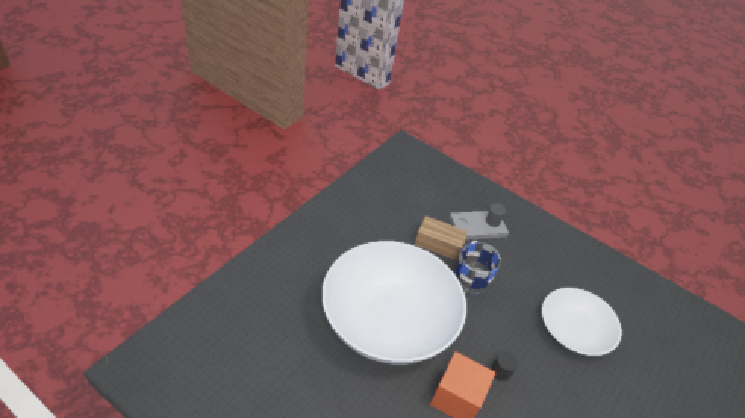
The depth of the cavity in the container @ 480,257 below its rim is 48 mm.
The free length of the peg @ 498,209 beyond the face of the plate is 26 mm.
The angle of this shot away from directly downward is 45 degrees.
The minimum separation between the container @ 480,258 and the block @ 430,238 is 11 mm.
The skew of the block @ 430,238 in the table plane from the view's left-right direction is 21 degrees.
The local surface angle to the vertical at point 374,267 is 41 degrees.
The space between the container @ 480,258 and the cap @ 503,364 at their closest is 103 mm.
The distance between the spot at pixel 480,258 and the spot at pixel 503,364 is 169 mm.
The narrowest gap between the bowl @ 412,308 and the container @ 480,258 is 26 mm.
